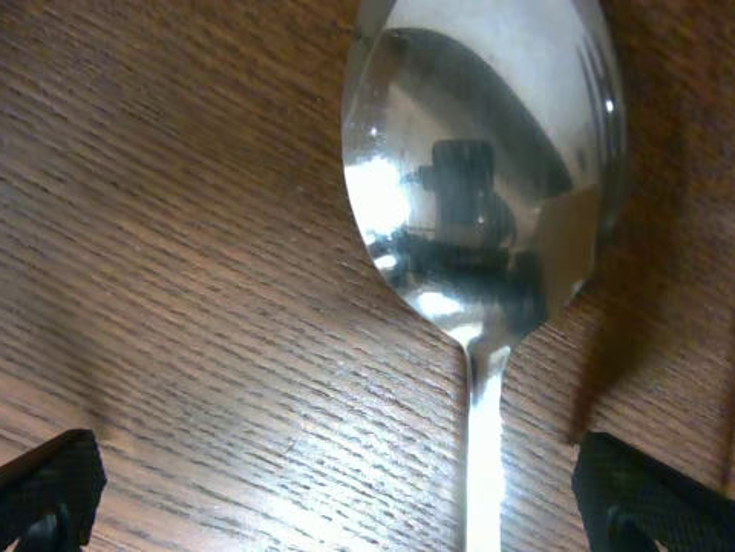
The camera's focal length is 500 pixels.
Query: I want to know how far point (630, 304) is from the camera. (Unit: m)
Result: I'd estimate 0.096 m.
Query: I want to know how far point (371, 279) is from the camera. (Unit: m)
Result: I'd estimate 0.092 m.
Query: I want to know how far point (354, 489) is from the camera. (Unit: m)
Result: I'd estimate 0.107 m.
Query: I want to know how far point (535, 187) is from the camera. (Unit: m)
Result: I'd estimate 0.080 m.
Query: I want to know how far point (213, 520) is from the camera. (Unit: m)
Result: I'd estimate 0.108 m.
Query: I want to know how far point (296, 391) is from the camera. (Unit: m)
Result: I'd estimate 0.099 m.
